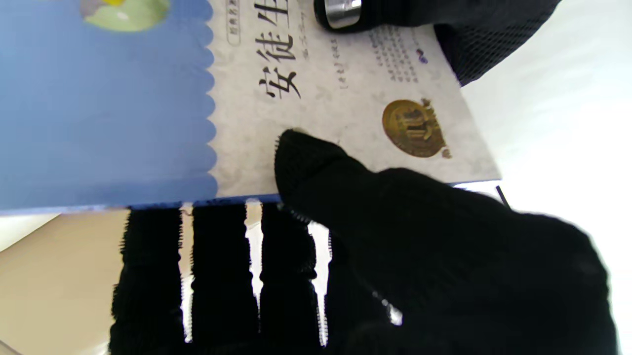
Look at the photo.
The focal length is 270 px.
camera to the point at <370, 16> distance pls 112 mm
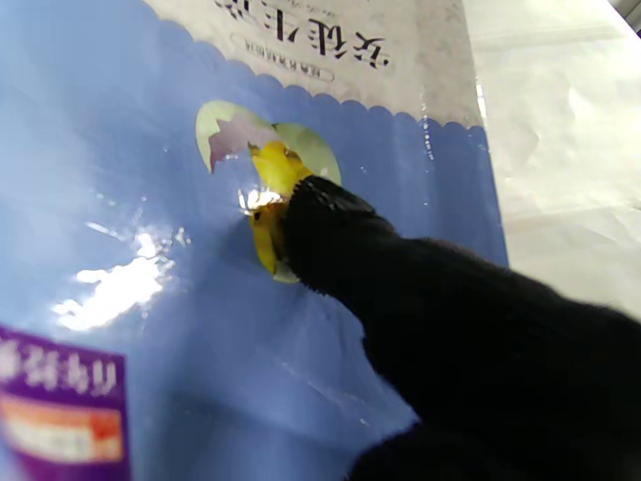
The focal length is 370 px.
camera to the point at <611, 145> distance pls 602 mm
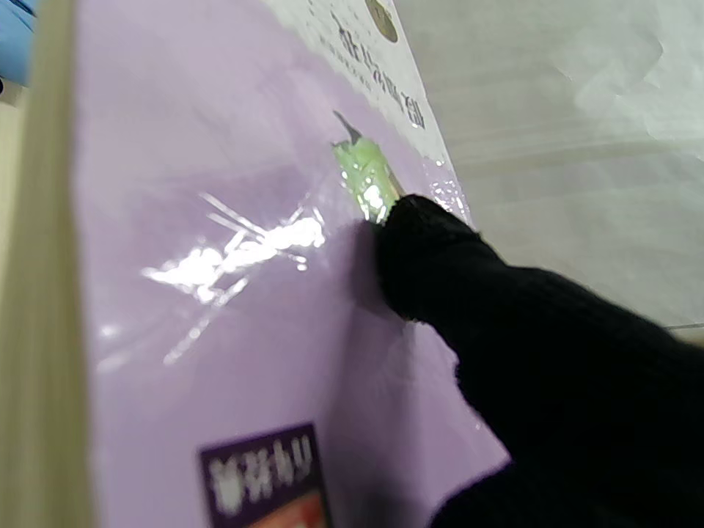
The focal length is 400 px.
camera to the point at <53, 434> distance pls 46 mm
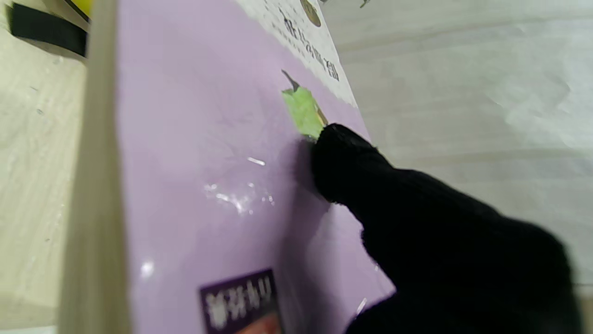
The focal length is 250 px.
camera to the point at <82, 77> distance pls 240 mm
